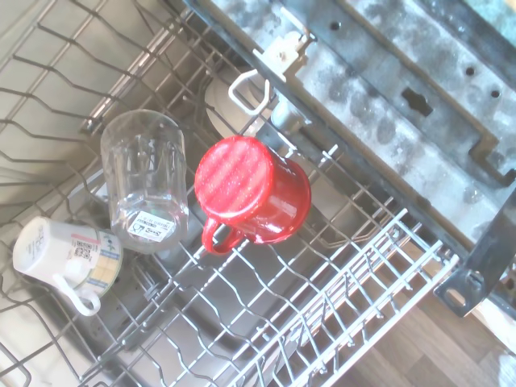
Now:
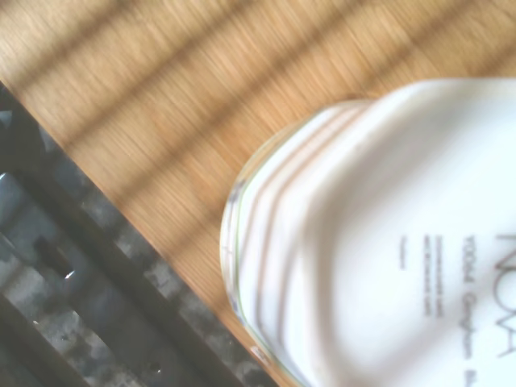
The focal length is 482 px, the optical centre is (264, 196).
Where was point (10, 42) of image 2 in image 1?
out of view
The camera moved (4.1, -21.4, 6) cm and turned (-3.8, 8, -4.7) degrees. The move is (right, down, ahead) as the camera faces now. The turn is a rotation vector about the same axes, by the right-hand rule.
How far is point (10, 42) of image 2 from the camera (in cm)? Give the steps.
Match in image 1: out of view, so can't triangulate
Depth by eye ≈ 13.1 cm
